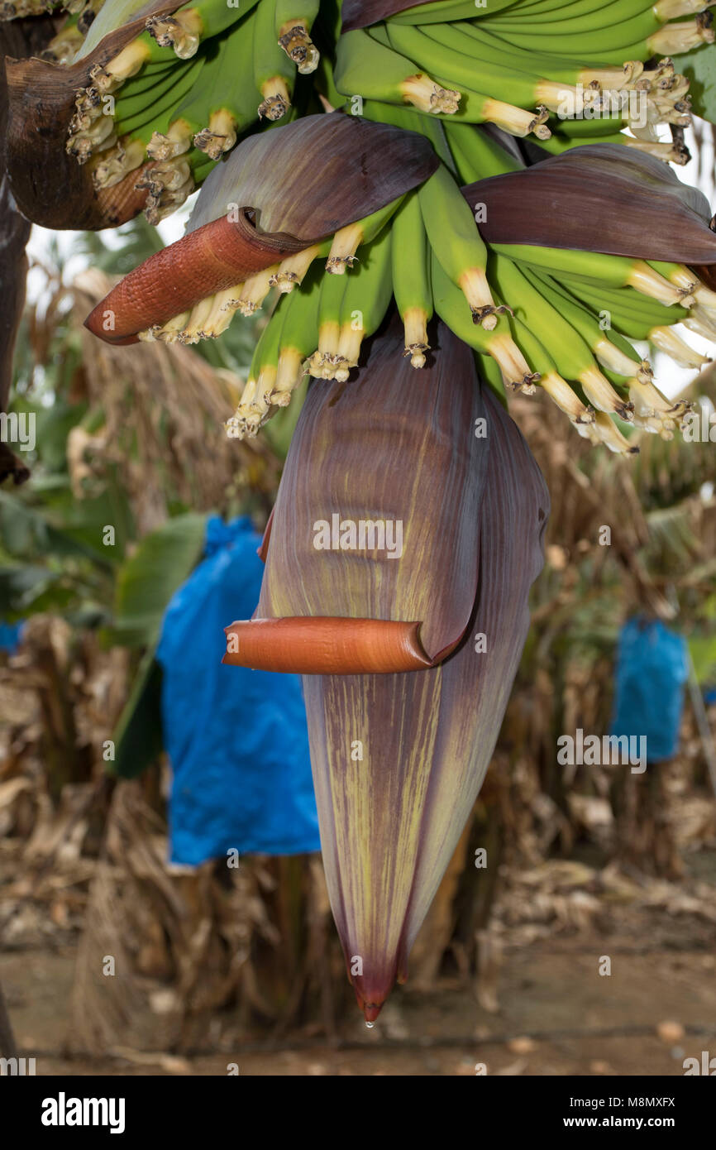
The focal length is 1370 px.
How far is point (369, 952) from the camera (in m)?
0.590
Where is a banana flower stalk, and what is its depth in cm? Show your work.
Location: (397, 628)
Edges: (374, 1019), (397, 323)
Size in pixels = √((397 - 374)² + (1019 - 323)²) = 696 px
Actual size ≈ 30.0 cm
Depth = focal length × actual size / size in pixels = 1370 × 30.0 / 696 = 59.1 cm
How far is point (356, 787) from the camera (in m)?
0.591
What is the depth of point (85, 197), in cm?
61.5
